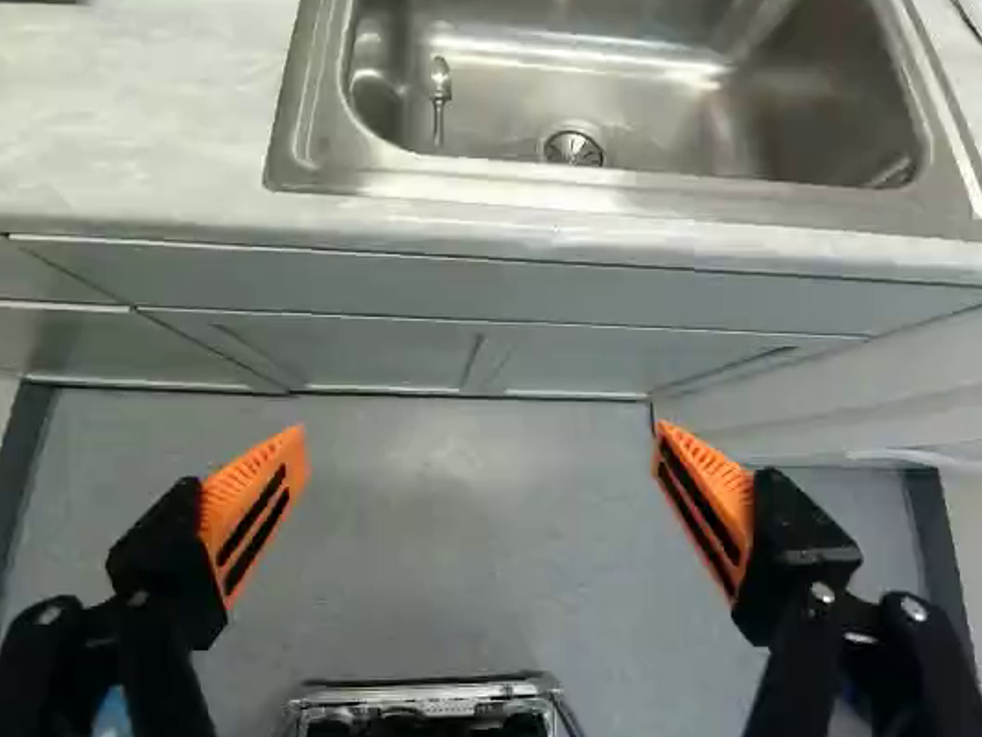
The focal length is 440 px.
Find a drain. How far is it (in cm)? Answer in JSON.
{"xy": [566, 148], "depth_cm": 61.4}
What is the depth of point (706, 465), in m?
0.14
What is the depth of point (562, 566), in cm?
103.2
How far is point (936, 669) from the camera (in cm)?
8.6
